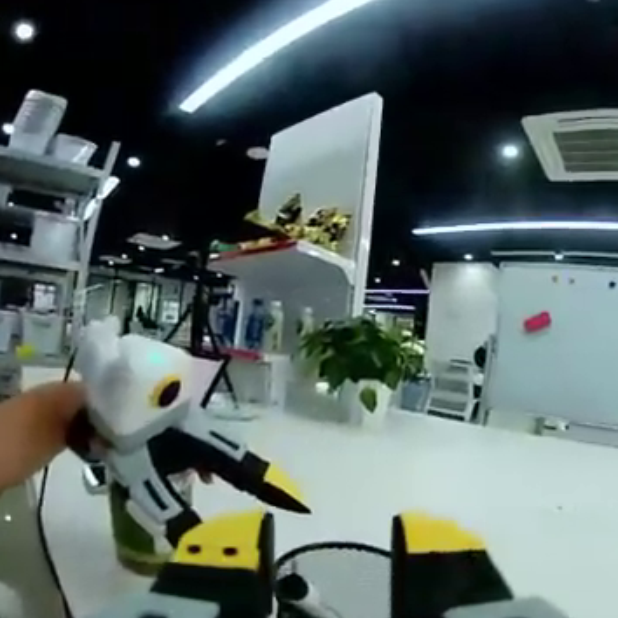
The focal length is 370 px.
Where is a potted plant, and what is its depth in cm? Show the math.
Pixel: (358, 357)
Opposite edges: (333, 321), (390, 398)
Apparent span = √((390 - 333)² + (398 - 321)²) = 96 px
Actual span ≈ 27.3 cm
Depth = focal length · actual span / apparent span = 370 · 27.3 / 96 = 105.2 cm
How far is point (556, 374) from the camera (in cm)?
120.5
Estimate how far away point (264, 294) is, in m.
1.604
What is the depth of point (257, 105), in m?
2.678
